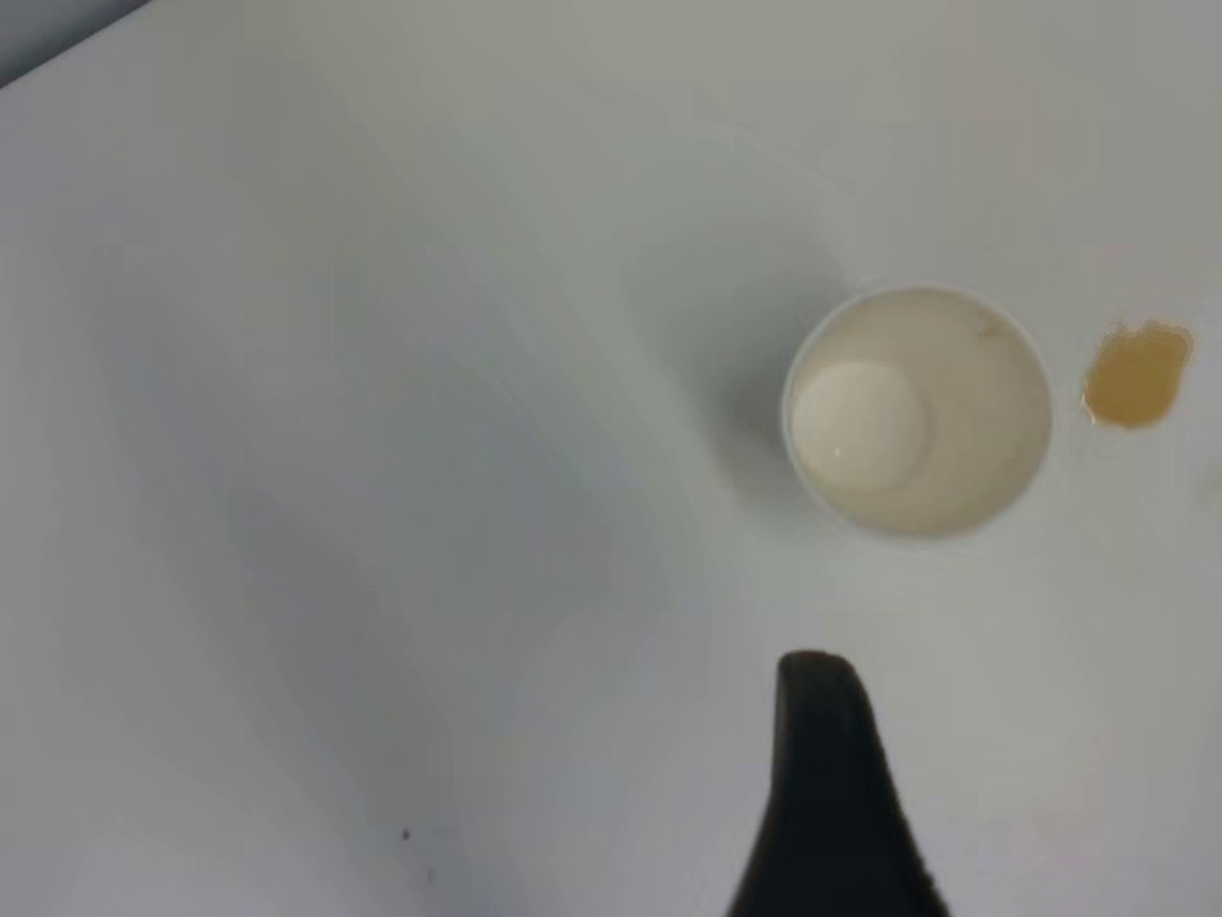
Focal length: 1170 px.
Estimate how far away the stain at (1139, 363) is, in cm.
51.1
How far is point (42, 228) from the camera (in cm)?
52.5
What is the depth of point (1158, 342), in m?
0.51
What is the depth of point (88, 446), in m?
0.53
